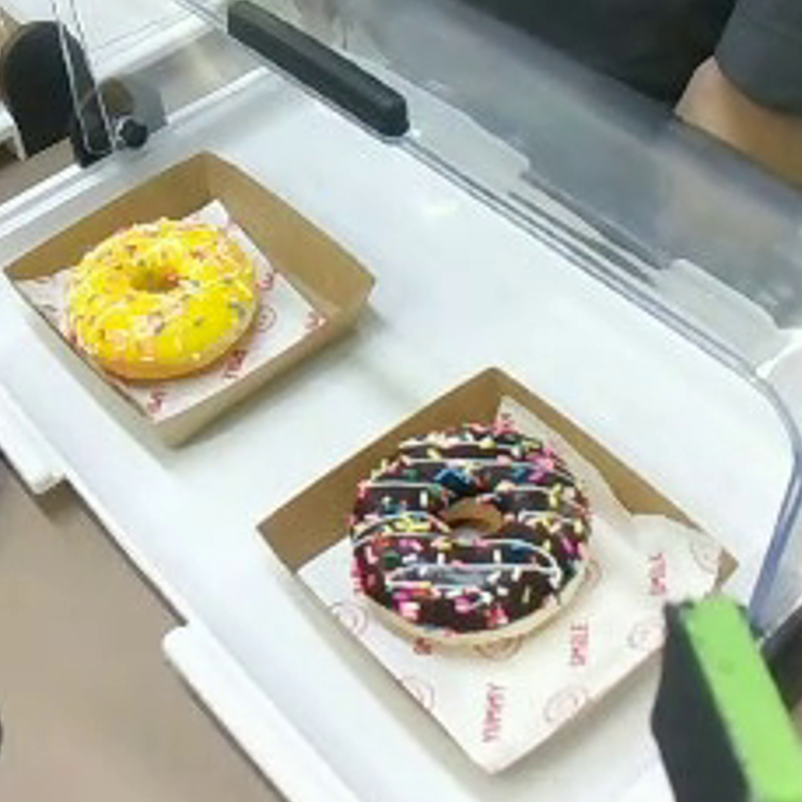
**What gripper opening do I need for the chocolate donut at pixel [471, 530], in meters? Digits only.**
0.090

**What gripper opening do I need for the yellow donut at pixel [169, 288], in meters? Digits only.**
0.085

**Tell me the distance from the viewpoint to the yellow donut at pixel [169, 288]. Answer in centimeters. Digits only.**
60.2

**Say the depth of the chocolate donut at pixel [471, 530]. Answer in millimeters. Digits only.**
467

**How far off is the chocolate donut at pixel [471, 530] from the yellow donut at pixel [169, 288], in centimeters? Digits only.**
20.3

